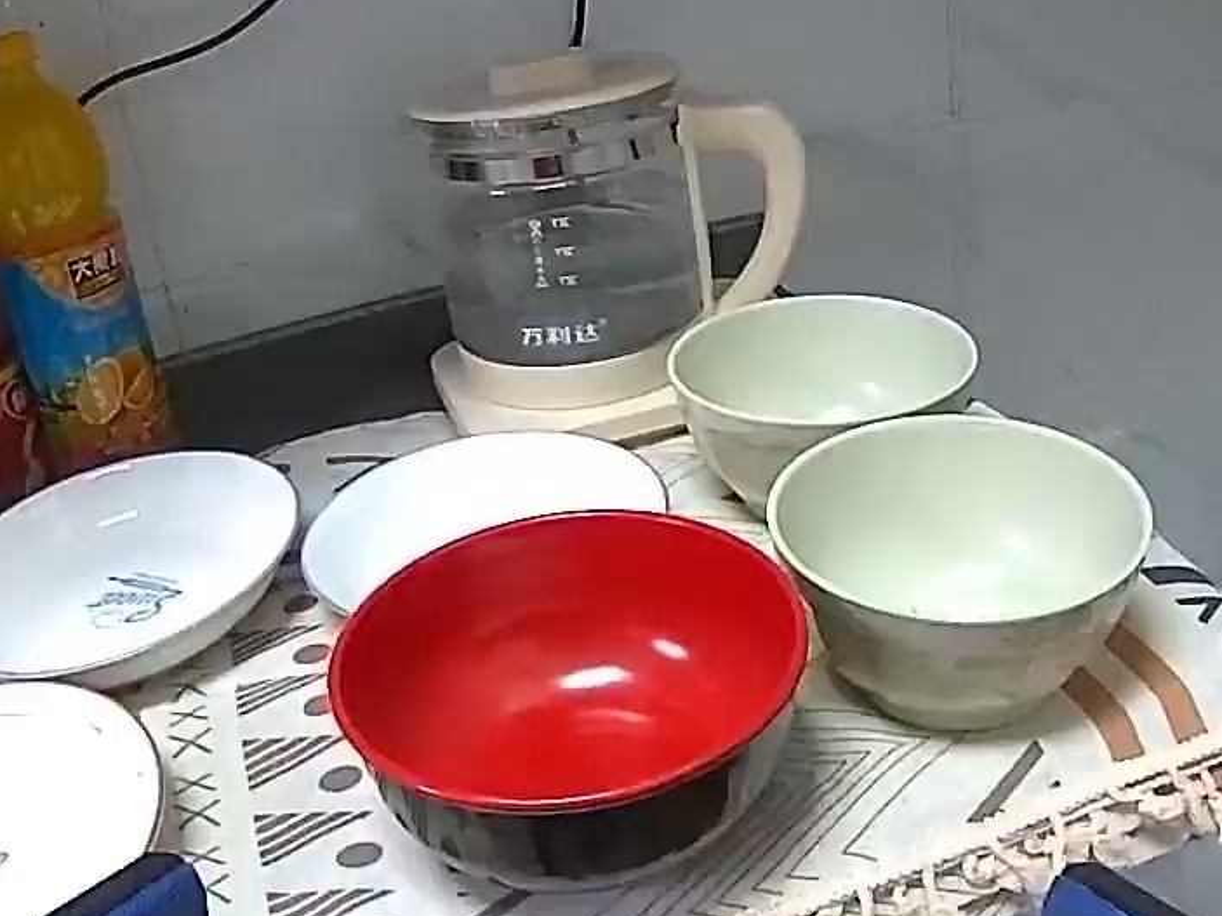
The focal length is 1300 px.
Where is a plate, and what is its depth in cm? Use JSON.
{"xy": [404, 511], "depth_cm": 63.1}
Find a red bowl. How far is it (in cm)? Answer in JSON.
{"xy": [558, 659], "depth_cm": 49.3}
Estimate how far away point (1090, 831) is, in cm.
45.2
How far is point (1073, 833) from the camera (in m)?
0.453
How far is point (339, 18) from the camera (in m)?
0.714
